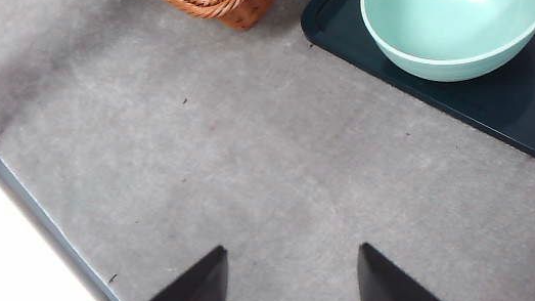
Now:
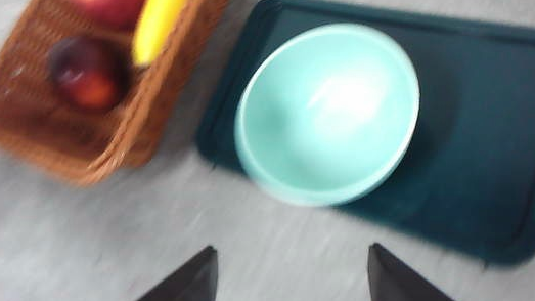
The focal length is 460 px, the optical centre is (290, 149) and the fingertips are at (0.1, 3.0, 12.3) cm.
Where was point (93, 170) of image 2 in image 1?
[209, 6]
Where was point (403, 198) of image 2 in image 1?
[502, 101]
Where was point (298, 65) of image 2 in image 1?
out of view
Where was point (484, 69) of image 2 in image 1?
out of view
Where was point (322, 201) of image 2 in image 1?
[425, 70]
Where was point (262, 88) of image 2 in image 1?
out of view
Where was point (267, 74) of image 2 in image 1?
out of view
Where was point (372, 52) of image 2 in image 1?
out of view
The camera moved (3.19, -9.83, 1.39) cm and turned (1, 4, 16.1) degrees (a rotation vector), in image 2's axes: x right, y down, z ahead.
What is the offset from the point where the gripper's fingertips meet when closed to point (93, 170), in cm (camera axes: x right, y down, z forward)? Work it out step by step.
Same point in image 1: (209, 6)
Lens distortion: small
With the camera's turn undone = (209, 6) rotated by (-1, -4, -16.1) degrees = (140, 45)
Disparity in y = 45 - 170 = -125 px
Pixels from centre = 45 - 149 = -104 px
Depth = (focal length * move down - pixels from centre * move ahead) / disparity = (460 * (-9.83) - (-104) * 1.39) / (-125) = (-4521.8 - (-144.56)) / (-125) = -4377.24 / (-125) = 35.0 cm
Right of the camera = (x - centre x) * depth / focal length = (93 - 290) * 35.0 / 460 = -15.0 cm
Down from the camera = (y - centre y) * depth / focal length = (170 - 149) * 35.0 / 460 = 1.6 cm
Offset = (right, down, depth) - fingertips = (-15.0, 1.6, 35.0) - (0.1, 3.0, 12.3) = (-15.1, -1.4, 22.7) cm
Between the fingers? no
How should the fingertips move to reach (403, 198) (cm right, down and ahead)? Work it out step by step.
Same point in image 1: (502, 101)
Lens distortion: small
With the camera's turn undone = (502, 101) rotated by (-1, -4, -16.1) degrees = (445, 59)
Disparity in y = 59 - 198 = -139 px
Pixels from centre = 59 - 149 = -90 px
Depth = (focal length * move down - pixels from centre * move ahead) / disparity = (460 * (-9.83) - (-90) * 1.39) / (-139) = (-4521.8 - (-125.1)) / (-139) = -4396.7 / (-139) = 31.6 cm
Right of the camera = (x - centre x) * depth / focal length = (403 - 290) * 31.6 / 460 = 7.8 cm
Down from the camera = (y - centre y) * depth / focal length = (198 - 149) * 31.6 / 460 = 3.4 cm
Offset = (right, down, depth) - fingertips = (7.8, 3.4, 31.6) - (0.1, 3.0, 12.3) = (7.7, 0.4, 19.3) cm
Between the fingers? no
